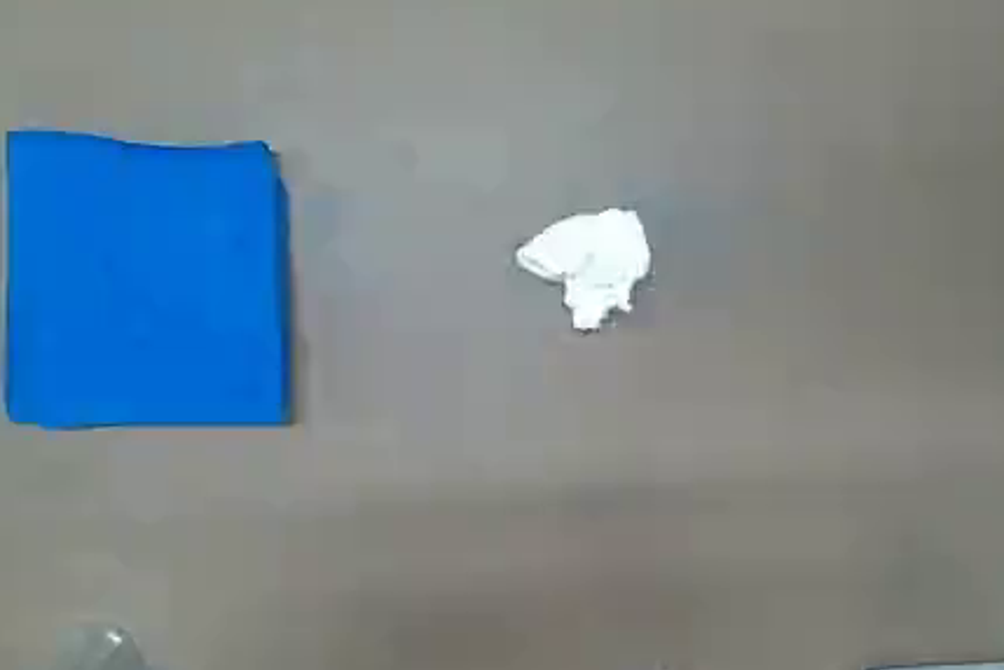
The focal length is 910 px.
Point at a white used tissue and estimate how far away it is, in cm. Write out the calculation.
Position in the image: (595, 251)
Opposite edges: (563, 220), (629, 308)
Apparent size = √((629 − 563)² + (308 − 220)²) = 110 px
Real size ≈ 7.4 cm
Distance from the camera = focal length × real size ÷ apparent size = 910 × 7.4 ÷ 110 = 61.2 cm
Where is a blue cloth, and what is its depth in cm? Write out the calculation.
Position in the image: (148, 268)
Opposite edges: (8, 279), (286, 279)
Apparent size = 286 − 8 = 278 px
Real size ≈ 17.9 cm
Distance from the camera = focal length × real size ÷ apparent size = 910 × 17.9 ÷ 278 = 58.6 cm
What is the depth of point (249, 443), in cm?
62.4
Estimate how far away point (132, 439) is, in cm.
62.3
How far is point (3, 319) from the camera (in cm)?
61.4
